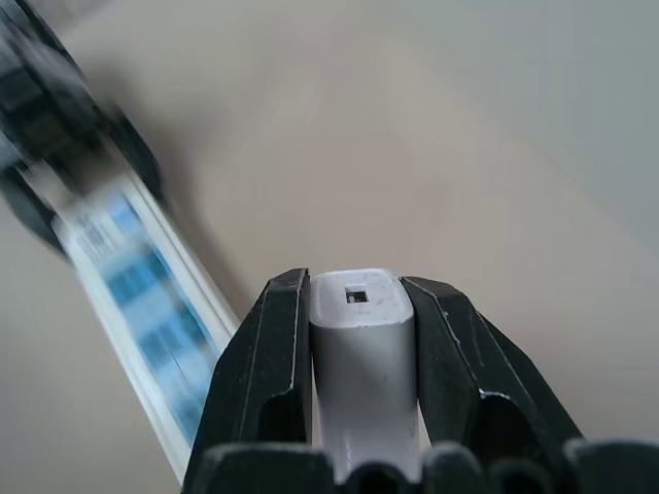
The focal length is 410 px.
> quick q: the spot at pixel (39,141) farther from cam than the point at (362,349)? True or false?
true
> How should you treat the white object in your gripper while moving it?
Hold it firmly without crushing it.
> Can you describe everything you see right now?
A white object with rounded edges and a small dark rectangular opening on its end is held between two black gripper fingers. Behind it, out of focus, a long white object with a blue and white patterned face lies at an angle, with something dark at its upper end. The background is a plain, pale beige and grey surface.
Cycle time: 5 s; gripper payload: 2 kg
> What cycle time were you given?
The cycle time given is 5 s.
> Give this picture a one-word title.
Grasp
